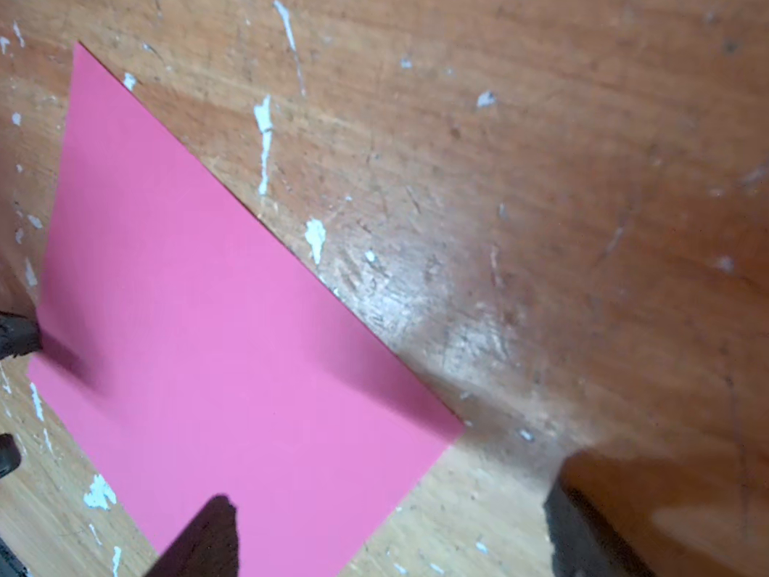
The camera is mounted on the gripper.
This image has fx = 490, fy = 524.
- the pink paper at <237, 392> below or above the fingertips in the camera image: above
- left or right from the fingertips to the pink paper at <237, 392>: left
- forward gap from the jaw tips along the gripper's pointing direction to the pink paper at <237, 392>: 0.045 m
